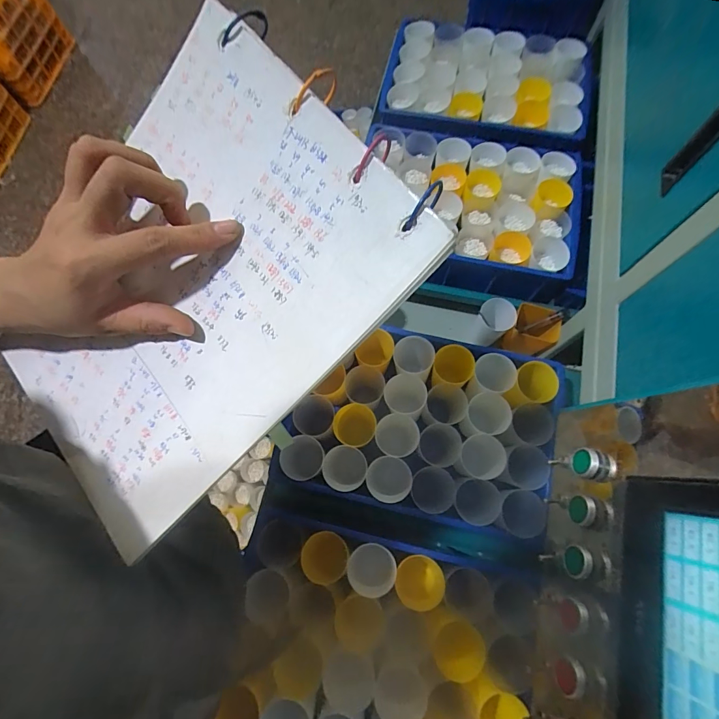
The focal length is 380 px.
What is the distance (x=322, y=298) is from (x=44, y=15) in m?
2.001

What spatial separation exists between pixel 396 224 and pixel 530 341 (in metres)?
0.579

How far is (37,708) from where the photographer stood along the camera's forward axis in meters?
0.166

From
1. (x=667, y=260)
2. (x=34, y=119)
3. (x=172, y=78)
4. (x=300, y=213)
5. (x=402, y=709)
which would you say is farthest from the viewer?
(x=34, y=119)

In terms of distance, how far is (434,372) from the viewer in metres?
0.612

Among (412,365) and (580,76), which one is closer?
(412,365)

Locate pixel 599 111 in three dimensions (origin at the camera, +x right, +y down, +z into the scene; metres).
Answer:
(0.422, -0.435, 0.672)

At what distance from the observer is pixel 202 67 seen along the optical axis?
0.716 ft

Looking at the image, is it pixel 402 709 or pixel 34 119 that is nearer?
pixel 402 709

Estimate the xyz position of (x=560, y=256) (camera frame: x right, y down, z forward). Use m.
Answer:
(0.349, -0.179, 0.662)

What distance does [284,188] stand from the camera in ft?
0.675

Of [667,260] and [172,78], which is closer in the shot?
[172,78]

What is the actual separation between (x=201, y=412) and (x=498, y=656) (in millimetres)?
491

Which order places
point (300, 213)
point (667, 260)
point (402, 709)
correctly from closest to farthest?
1. point (300, 213)
2. point (667, 260)
3. point (402, 709)

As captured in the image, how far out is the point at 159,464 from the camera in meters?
0.247

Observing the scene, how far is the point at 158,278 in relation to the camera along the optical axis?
0.801 feet

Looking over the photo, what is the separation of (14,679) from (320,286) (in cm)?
22.2

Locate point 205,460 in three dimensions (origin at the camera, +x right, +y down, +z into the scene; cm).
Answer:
(-9.5, 6.3, 23.4)

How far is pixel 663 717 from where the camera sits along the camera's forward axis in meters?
0.242

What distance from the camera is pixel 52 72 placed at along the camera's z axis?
146.8 centimetres

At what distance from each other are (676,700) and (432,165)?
739 millimetres

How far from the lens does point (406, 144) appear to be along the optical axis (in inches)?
28.66

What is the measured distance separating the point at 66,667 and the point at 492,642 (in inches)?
18.76
